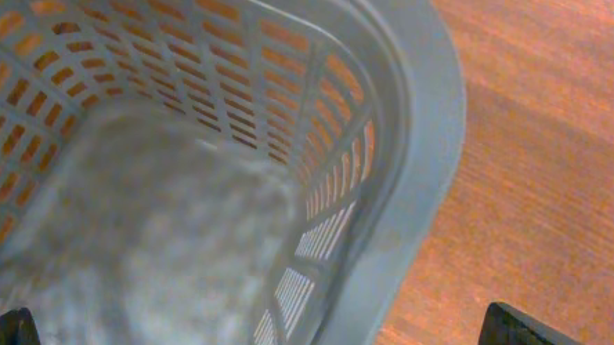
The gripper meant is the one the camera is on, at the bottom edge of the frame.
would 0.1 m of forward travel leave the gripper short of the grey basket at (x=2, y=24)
Yes.
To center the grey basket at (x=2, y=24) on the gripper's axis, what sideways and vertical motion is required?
Left 0.180 m; up 0.029 m.
